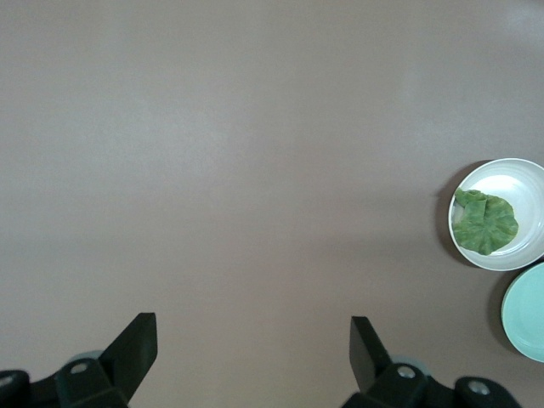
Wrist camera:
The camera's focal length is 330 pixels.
**Need depth of the lettuce at (484, 222) from the camera. [centimeters]**
58.0 centimeters

**Need depth of the spot at (390, 170) from the camera. [centimeters]**
58.8 centimeters

**Need depth of the spot at (267, 392) from the camera. [centimeters]**
64.2 centimeters

**Need depth of the spot at (333, 134) from the camera. [centimeters]**
58.2 centimeters

**Need depth of the spot at (343, 73) from the camera. [centimeters]**
56.9 centimeters

**Need depth of the spot at (411, 367) from the camera. [centimeters]**
10.6 centimeters

